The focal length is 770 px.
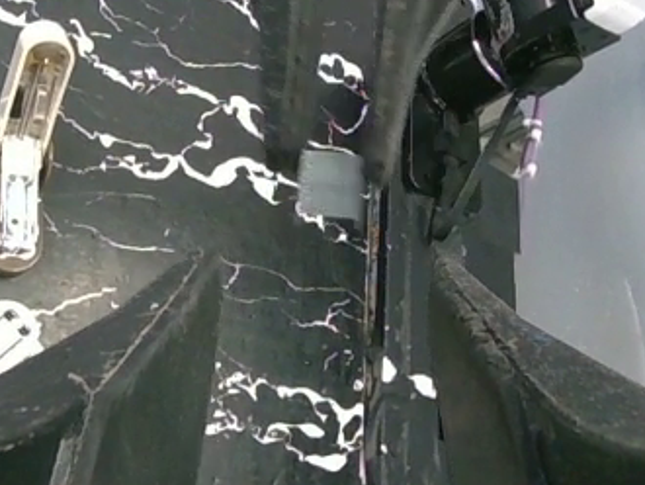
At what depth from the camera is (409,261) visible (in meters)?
0.508

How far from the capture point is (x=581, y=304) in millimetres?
604

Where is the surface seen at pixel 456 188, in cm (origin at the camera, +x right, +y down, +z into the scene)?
(9.4, -3.8, 53.5)

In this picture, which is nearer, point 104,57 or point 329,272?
point 104,57

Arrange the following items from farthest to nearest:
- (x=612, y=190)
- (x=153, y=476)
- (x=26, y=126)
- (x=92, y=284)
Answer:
(x=612, y=190) → (x=92, y=284) → (x=26, y=126) → (x=153, y=476)

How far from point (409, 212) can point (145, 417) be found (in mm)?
437

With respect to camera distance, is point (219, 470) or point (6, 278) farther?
point (219, 470)

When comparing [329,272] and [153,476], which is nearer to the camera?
[153,476]

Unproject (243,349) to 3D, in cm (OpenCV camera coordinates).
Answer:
(-4.2, 5.6, 41.3)

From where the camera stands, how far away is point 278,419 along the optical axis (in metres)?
0.413

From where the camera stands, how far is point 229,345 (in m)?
0.409

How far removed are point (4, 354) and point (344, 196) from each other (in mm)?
230

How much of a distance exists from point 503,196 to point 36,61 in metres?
0.373

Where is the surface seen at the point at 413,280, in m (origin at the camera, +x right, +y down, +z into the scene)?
(0.060, 0.024, 0.506)

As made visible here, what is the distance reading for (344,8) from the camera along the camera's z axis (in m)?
0.542

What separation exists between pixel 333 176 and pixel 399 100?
0.068 feet

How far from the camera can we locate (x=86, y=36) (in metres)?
0.410

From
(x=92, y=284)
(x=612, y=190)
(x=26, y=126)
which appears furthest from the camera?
(x=612, y=190)

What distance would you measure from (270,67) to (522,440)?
8.4 cm

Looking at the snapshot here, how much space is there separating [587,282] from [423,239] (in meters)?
0.177

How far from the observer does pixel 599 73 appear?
0.737 metres

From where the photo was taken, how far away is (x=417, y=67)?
0.455ft

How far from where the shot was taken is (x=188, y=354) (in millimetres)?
122
